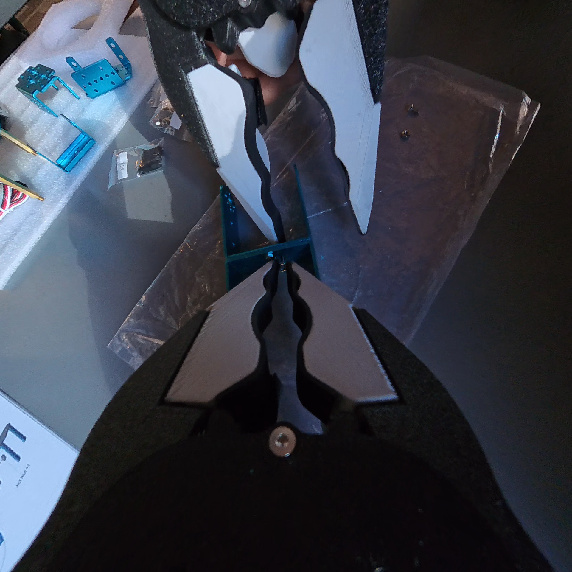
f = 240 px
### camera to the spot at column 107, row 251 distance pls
20.8cm

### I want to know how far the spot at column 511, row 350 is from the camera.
12.7cm

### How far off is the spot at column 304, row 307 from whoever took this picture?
10.0cm

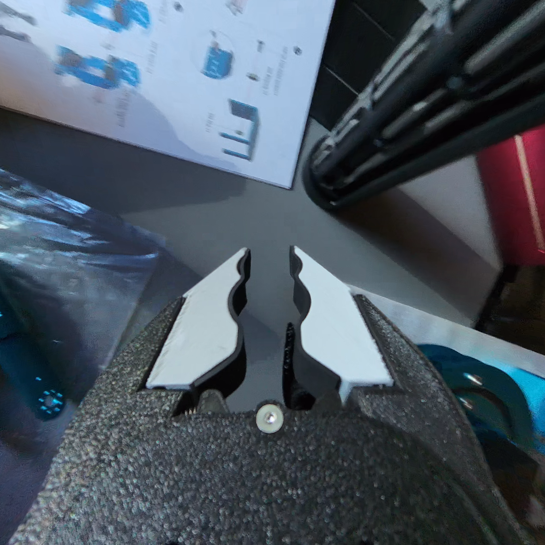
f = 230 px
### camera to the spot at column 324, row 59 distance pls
18.2cm

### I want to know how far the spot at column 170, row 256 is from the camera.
17.7cm

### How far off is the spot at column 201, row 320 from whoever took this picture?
8.3cm

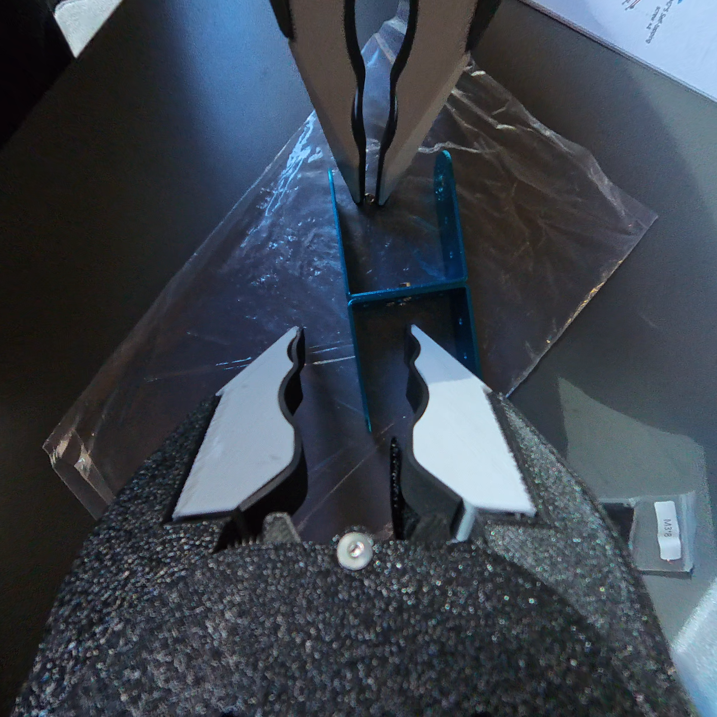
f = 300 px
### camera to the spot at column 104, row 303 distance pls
16.0cm

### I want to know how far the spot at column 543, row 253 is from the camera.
16.2cm

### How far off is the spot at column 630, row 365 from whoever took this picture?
16.3cm

